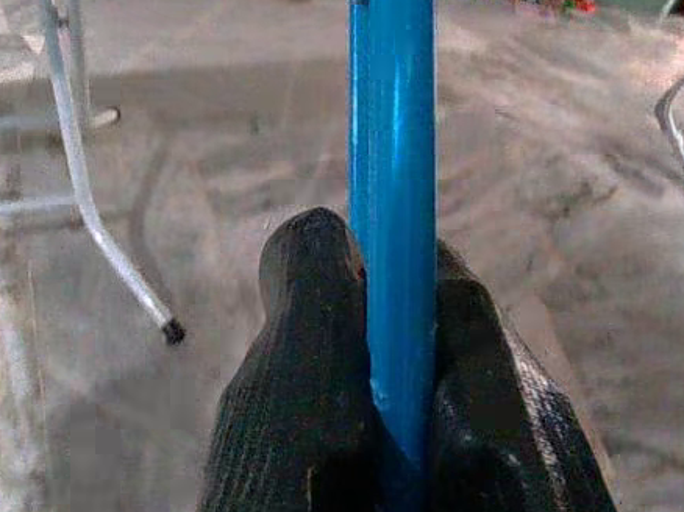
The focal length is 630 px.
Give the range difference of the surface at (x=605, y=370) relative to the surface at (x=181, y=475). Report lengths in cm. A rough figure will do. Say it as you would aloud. twenty-four centimetres
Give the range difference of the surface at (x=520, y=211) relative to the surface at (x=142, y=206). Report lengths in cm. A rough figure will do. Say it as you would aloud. nineteen centimetres
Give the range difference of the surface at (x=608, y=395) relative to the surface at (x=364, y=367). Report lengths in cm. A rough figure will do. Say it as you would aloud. ninety-two centimetres
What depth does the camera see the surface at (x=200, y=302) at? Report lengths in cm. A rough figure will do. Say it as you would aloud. ninety-seven centimetres
